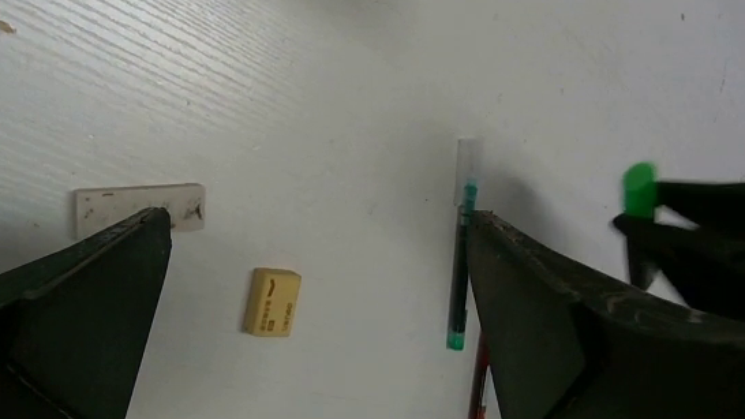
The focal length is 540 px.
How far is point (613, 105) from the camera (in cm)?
43.6
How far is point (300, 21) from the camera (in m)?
0.27
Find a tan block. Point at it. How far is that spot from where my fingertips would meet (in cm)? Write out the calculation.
Where the fingertips would meet: pixel (315, 221), depth ≈ 14.9 cm
Tan block: pixel (272, 300), depth ≈ 27.0 cm
Ahead = object depth - fingertip depth = 27.0 - 14.9 = 12.1 cm
Right of the fingertips ≈ -2.6 cm
Down from the fingertips ≈ 5.4 cm
Total distance = sqrt(ahead^2 + right^2 + down^2) = sqrt(12.1^2 + (-2.6)^2 + 5.4^2) = 13.5 cm
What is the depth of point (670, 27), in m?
0.47
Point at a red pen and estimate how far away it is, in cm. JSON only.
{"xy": [475, 393], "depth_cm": 38.1}
